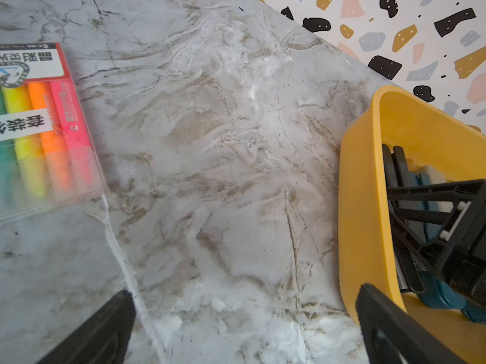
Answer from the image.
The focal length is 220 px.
- L/R offset from the gripper to the rainbow-striped highlighter packet: left 16 centimetres
- wrist image vertical delta from the gripper axis to the rainbow-striped highlighter packet: up 4 centimetres
- sideways alignment to the mustard-yellow storage box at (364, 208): right 10 centimetres
- forward gripper travel left to the mustard-yellow storage box: 9 centimetres
